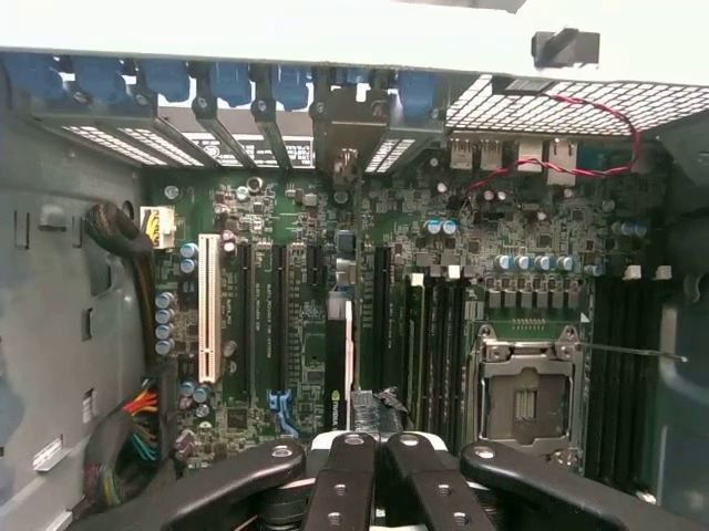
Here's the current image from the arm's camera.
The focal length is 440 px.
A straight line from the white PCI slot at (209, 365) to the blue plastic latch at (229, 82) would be 17 cm long.
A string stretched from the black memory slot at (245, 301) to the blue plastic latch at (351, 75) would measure 16 cm.
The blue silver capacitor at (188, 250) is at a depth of 25 cm.
